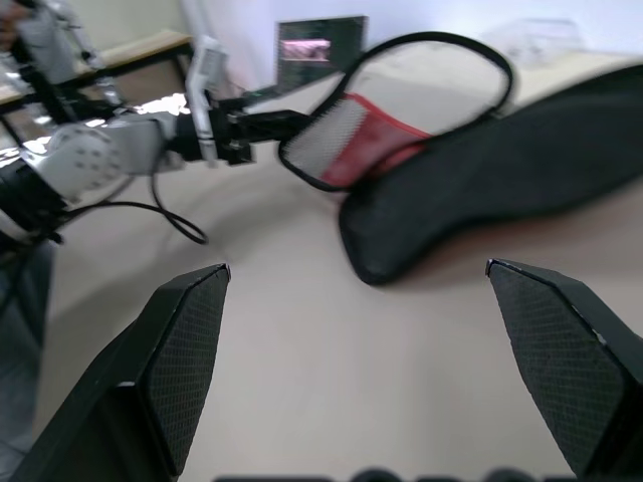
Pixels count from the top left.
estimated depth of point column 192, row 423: 3.0 inches
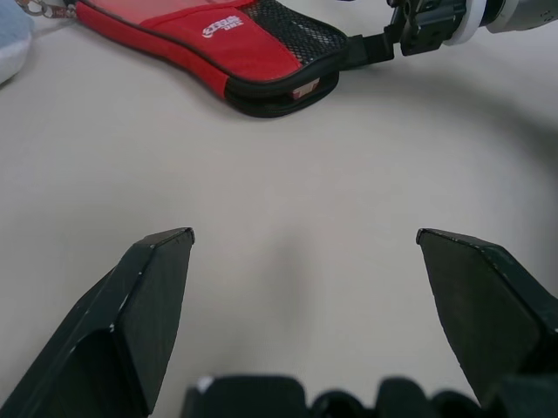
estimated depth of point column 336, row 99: 10.2 inches
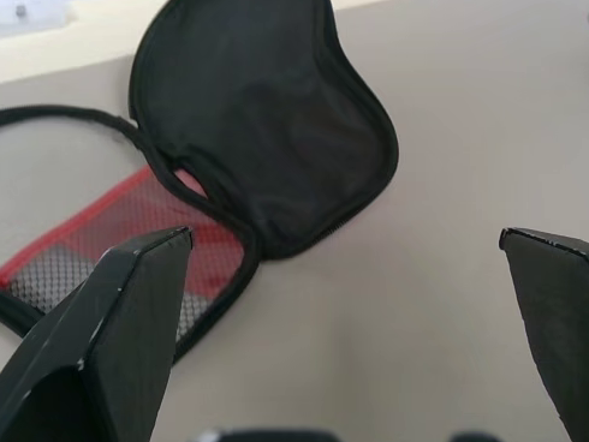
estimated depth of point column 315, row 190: 11.0 inches
